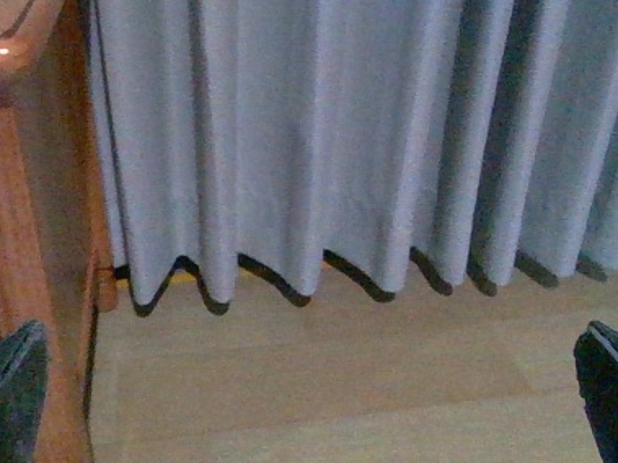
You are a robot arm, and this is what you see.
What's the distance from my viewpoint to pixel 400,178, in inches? approximately 34.0 in
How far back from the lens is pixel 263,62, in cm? approximately 78.8 cm
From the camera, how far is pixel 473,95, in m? approximately 0.820 m
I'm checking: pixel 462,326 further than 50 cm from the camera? yes
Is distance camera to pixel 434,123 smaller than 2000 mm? yes
